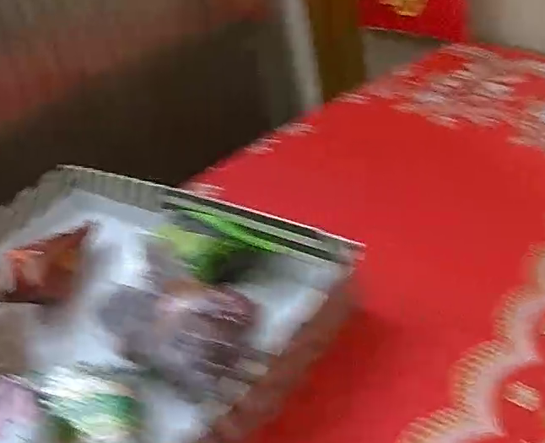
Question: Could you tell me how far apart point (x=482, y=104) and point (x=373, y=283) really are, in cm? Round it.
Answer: 26 cm

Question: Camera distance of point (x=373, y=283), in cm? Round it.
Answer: 26 cm

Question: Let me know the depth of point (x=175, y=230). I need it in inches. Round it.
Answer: 10 in

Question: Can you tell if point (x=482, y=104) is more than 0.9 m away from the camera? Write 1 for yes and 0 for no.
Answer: 0

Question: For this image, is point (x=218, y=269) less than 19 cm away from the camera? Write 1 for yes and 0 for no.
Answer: 0

